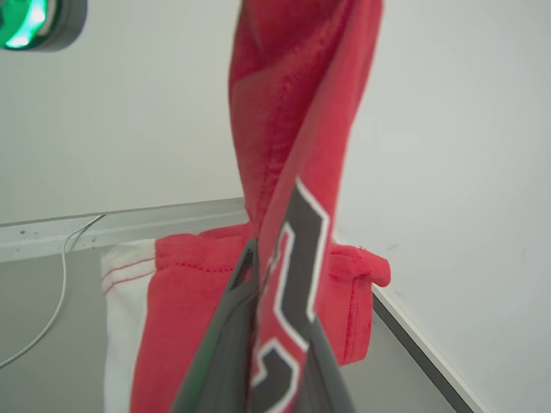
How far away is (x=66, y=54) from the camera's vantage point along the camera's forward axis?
0.43 meters

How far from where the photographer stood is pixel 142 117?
509 mm

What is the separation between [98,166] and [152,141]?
4.30 inches

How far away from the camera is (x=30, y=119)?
442 millimetres

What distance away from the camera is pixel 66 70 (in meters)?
0.44

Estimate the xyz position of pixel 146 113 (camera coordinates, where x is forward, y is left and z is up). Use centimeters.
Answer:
(50.9, 23.6, 16.8)

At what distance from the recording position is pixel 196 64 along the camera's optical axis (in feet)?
1.66

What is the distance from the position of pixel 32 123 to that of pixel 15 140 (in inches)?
1.63

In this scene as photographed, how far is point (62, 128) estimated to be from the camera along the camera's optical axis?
0.47 metres

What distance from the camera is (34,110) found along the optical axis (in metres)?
0.44

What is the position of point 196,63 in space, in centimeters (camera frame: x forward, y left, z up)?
(50.4, 14.2, 25.3)

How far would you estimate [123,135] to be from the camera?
0.51 m

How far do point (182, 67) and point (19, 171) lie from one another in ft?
1.11

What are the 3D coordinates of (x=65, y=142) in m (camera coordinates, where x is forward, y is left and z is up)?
(0.476, 0.366, 0.112)

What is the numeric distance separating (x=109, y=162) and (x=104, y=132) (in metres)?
0.06

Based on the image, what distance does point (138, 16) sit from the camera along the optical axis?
439mm
